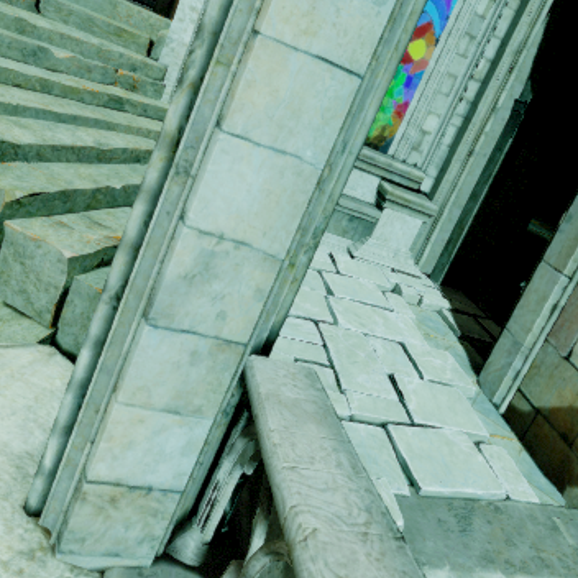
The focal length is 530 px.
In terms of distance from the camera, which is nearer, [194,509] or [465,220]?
[194,509]

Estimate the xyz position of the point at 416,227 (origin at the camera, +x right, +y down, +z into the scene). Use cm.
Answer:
(214, -104, 853)

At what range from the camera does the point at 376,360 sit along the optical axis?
5665 millimetres

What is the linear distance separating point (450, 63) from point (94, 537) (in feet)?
25.3

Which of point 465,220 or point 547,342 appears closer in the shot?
point 547,342

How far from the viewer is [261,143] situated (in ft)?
6.79

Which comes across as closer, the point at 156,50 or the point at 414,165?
the point at 156,50

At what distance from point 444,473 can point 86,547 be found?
8.75 ft

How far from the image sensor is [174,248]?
88.7 inches

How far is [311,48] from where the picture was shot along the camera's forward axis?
1912 millimetres

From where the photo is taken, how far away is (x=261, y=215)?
2219mm

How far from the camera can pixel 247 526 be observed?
345cm

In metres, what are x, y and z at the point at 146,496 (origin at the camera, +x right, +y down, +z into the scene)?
(-0.64, 0.94, 2.82)

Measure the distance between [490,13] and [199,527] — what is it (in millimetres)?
8077

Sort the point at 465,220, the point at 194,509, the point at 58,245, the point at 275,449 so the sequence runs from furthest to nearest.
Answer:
the point at 465,220, the point at 58,245, the point at 194,509, the point at 275,449

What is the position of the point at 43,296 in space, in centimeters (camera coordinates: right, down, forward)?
(-191, 0, 459)

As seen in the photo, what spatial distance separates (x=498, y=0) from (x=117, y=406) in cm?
816

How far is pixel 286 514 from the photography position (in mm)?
1759

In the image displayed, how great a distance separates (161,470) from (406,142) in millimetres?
7038

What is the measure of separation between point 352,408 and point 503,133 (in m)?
5.54

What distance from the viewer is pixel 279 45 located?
6.21 ft

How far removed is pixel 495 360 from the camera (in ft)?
20.0

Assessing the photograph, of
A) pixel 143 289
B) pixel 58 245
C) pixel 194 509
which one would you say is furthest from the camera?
pixel 58 245
